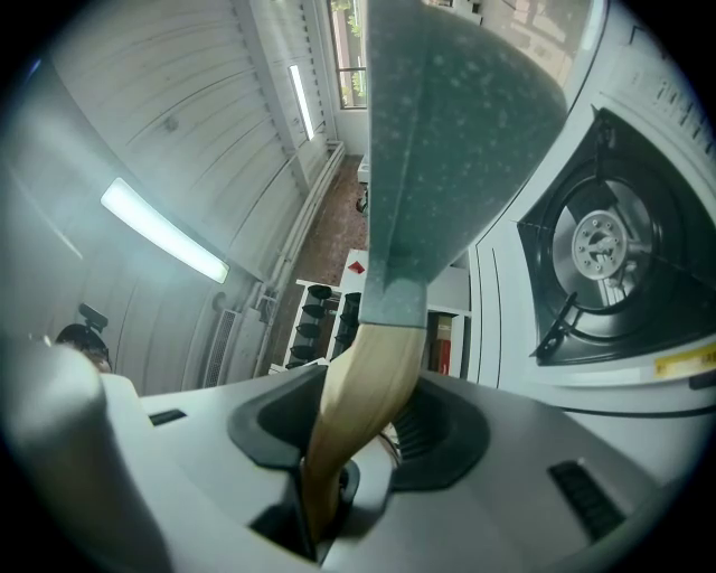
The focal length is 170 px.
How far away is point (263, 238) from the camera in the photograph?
7.253ft

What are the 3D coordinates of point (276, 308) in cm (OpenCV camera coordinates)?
(-122.4, 34.8, 237.0)

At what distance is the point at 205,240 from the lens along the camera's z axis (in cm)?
125.6

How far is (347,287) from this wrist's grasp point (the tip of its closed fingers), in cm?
174.1

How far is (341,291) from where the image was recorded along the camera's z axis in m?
1.806

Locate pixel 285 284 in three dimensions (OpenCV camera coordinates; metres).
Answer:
(-1.132, -0.005, 2.501)

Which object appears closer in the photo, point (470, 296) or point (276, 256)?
point (470, 296)

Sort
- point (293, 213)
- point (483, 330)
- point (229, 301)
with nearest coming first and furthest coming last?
1. point (483, 330)
2. point (229, 301)
3. point (293, 213)

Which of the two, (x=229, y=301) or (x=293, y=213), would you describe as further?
(x=293, y=213)

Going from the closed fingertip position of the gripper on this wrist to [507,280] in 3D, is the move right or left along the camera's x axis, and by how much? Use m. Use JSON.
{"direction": "right", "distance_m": 0.351}

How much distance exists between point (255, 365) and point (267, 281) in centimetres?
122.3

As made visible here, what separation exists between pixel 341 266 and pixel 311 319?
113.4 centimetres

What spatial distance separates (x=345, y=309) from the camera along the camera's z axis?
1759mm

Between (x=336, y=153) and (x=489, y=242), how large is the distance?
398.4 cm

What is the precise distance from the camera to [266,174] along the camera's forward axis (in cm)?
197.1

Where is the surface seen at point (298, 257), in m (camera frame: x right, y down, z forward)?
(-1.023, -0.459, 2.741)

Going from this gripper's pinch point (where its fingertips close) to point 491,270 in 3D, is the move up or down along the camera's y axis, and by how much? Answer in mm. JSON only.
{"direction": "up", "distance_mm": 93}

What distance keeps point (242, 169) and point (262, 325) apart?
6.727 feet

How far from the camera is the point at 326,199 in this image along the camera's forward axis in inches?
125.10

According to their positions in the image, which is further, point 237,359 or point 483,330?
point 237,359

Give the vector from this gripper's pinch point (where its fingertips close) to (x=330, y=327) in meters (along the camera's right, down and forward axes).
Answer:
(-0.358, 0.495, 2.030)

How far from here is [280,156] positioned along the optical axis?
210.4 centimetres

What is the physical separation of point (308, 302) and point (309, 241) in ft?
4.839

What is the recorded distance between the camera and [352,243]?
278.8 cm

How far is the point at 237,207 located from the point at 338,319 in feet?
5.887

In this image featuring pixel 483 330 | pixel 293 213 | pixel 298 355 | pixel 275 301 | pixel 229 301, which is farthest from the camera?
pixel 293 213

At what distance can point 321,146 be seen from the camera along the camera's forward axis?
3.008m
